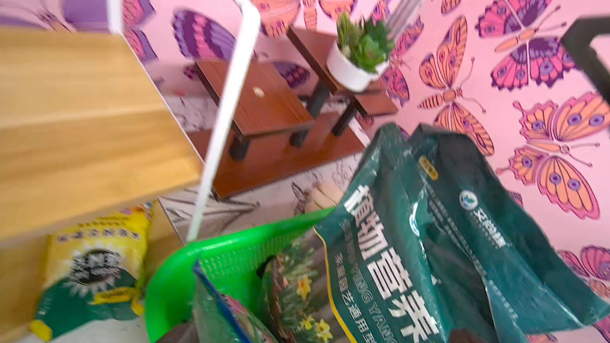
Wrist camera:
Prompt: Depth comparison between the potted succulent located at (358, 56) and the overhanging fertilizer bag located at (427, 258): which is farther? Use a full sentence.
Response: As for the potted succulent located at (358, 56) and the overhanging fertilizer bag located at (427, 258), the farther away is the potted succulent.

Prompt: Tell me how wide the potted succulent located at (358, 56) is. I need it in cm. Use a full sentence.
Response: The potted succulent located at (358, 56) has a width of 9 centimetres.

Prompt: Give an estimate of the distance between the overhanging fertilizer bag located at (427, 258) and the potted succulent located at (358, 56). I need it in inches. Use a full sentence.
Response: The overhanging fertilizer bag located at (427, 258) and the potted succulent located at (358, 56) are 11 inches apart.

